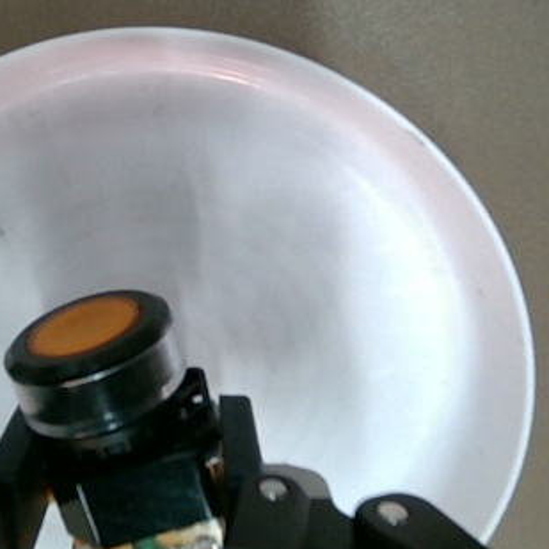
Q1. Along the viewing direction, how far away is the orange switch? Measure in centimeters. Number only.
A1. 13

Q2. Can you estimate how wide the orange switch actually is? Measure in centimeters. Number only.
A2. 3

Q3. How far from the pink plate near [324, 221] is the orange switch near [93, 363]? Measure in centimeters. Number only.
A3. 8

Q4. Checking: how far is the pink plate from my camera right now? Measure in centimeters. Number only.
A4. 18

